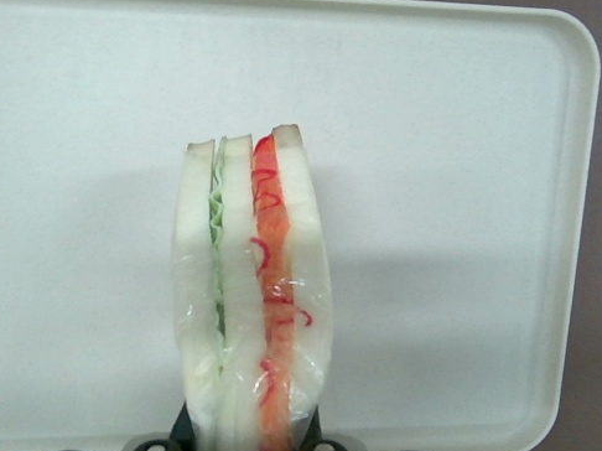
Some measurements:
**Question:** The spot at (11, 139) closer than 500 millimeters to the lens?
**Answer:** yep

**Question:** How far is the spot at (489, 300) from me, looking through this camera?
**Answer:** 293 millimeters

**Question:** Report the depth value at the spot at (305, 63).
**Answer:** 266 millimeters

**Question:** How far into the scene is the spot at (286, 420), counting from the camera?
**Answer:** 120 millimeters

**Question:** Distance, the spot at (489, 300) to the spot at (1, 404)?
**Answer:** 295 millimeters

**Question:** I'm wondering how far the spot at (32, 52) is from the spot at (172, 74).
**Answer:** 71 millimeters

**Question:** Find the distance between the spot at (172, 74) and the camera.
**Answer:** 259 millimeters

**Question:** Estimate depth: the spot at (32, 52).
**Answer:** 249 millimeters

